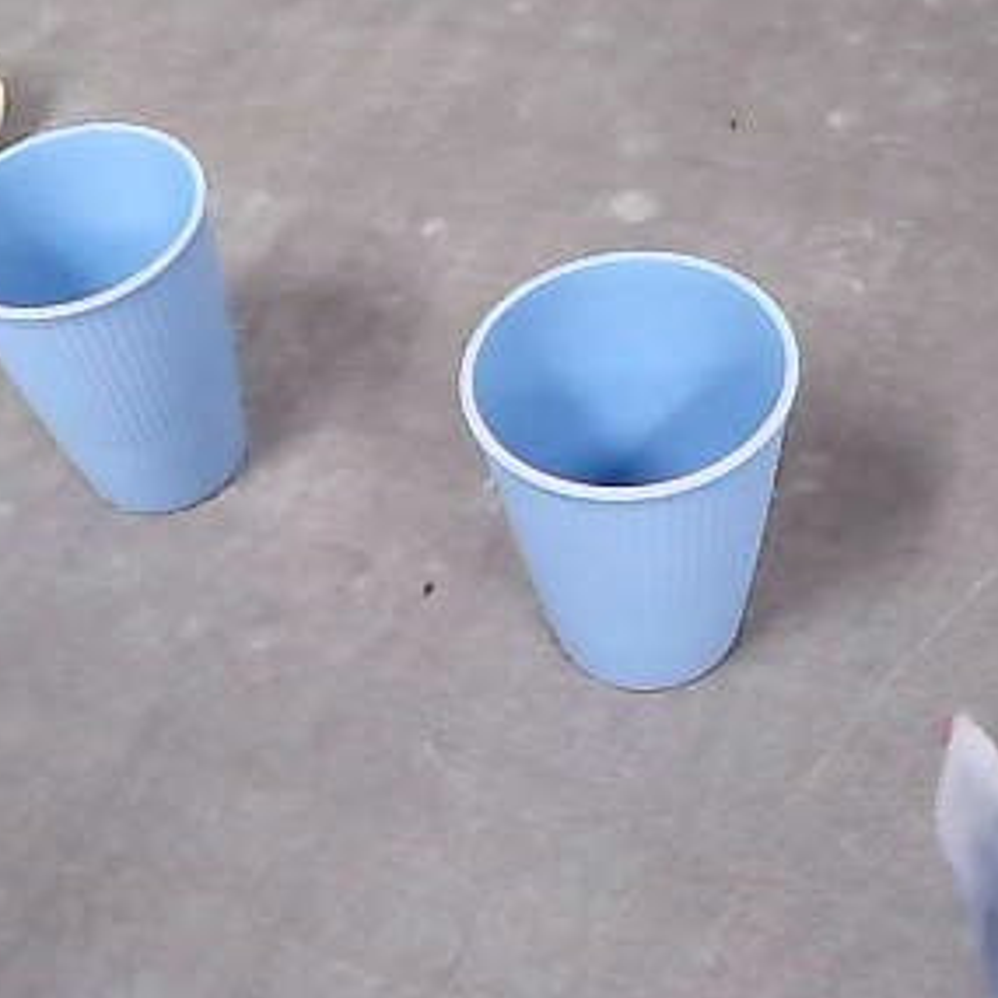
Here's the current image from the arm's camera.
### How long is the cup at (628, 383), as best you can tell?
About 11.6 centimetres.

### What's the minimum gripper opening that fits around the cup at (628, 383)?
About 7.5 centimetres.

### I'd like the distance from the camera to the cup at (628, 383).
About 43.9 centimetres.

